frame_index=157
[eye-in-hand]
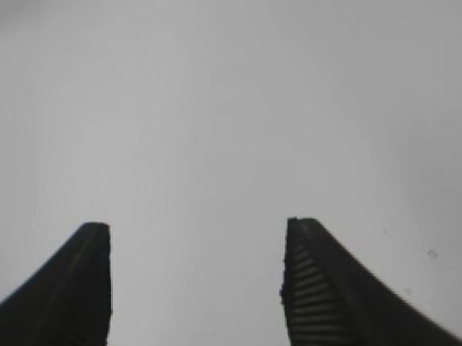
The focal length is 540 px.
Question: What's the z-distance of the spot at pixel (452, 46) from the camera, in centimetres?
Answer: 55.4 cm

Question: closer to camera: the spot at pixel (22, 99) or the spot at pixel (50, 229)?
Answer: The spot at pixel (50, 229)

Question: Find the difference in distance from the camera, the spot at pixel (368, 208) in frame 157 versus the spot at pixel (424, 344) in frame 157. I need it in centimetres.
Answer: 35.6 cm

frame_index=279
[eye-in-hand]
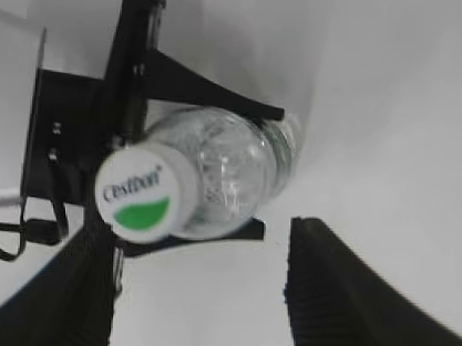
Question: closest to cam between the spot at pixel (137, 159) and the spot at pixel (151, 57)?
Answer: The spot at pixel (137, 159)

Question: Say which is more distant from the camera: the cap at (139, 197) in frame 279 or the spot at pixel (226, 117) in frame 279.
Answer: The spot at pixel (226, 117) in frame 279

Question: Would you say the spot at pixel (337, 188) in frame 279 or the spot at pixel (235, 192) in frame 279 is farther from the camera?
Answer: The spot at pixel (337, 188) in frame 279

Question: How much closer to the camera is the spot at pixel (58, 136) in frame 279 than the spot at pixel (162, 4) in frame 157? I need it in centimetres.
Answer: 29.8 cm

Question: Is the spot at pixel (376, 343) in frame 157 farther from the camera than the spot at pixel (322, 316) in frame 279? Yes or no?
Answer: No

